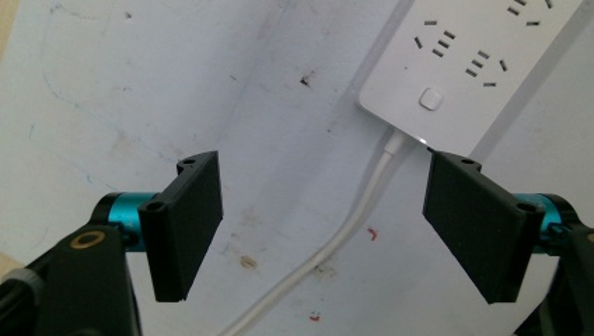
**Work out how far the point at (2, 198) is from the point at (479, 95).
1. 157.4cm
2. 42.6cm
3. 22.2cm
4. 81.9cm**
2.

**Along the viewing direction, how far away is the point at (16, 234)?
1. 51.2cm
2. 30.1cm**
2.

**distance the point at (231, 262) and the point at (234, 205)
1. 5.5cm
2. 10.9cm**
1.

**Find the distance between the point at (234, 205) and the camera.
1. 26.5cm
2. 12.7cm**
1.

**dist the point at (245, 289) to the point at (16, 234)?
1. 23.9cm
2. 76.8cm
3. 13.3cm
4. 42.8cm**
1.

